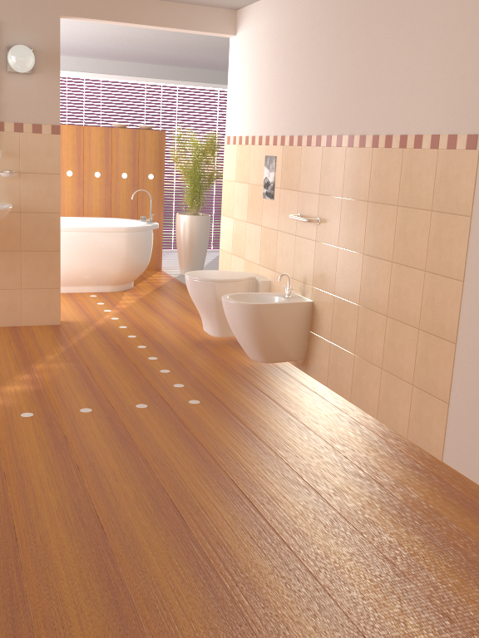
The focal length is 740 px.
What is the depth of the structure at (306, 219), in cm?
431.6
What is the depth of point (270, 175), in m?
4.827
